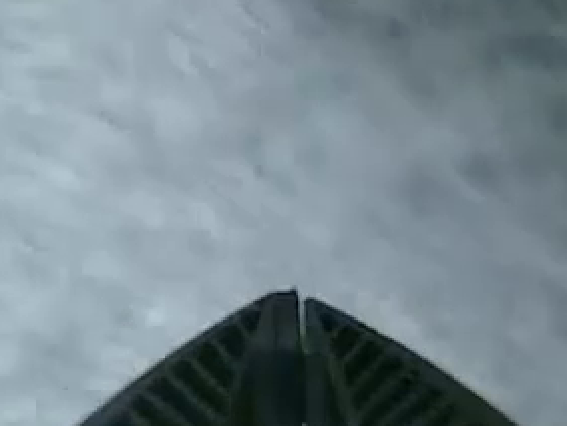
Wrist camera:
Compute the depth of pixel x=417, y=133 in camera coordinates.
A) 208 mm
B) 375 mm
A
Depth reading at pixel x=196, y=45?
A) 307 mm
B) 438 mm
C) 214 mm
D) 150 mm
C
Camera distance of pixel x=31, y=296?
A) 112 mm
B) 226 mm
B
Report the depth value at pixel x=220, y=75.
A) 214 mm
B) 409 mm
A
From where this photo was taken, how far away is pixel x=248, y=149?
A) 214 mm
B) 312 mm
A
